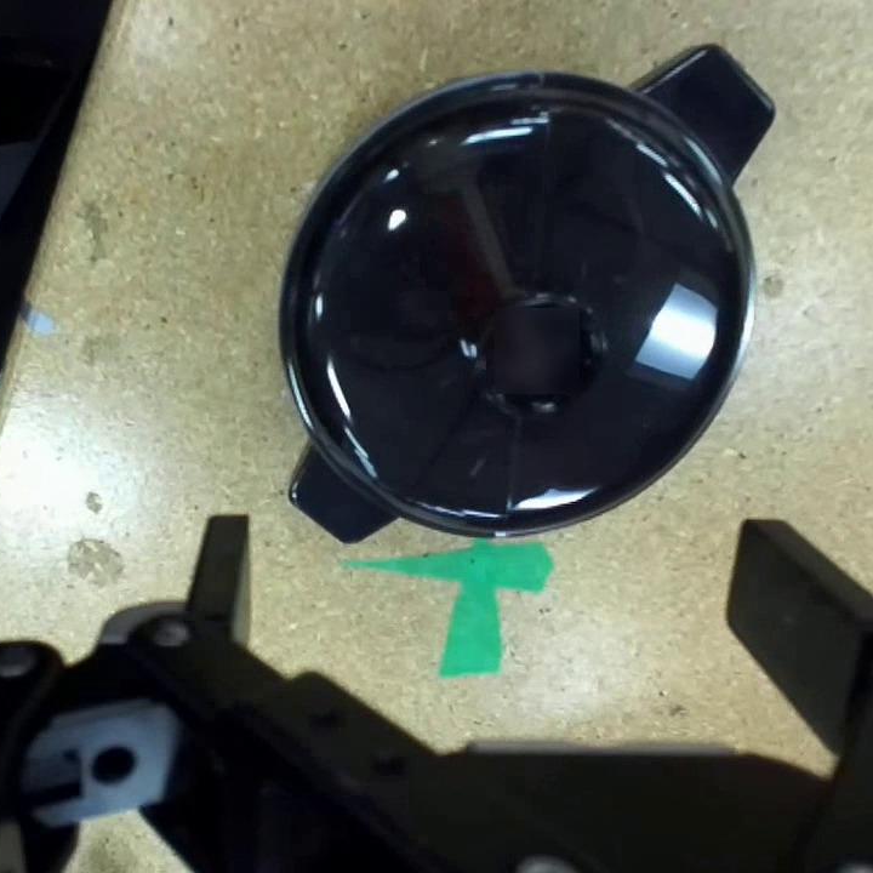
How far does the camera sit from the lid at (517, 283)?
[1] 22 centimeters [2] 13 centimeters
1
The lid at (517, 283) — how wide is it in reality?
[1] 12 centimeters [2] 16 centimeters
1
